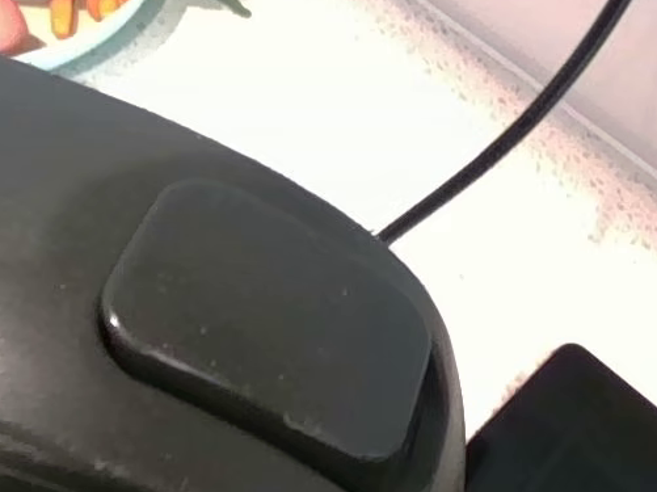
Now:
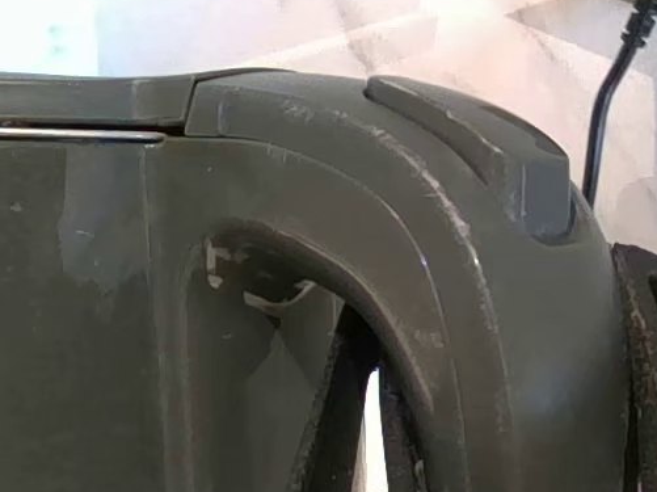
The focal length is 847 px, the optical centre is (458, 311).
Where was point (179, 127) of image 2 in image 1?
moved
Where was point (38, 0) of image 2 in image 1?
out of view
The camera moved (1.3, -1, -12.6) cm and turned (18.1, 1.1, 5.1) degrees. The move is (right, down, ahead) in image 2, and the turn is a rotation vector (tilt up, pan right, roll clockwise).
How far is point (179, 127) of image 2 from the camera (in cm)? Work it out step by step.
Same point in image 1: it moved, so can't triangulate
Depth ≈ 11.7 cm
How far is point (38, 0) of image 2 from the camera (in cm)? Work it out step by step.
Same point in image 1: out of view, so can't triangulate
Depth ≈ 57.8 cm
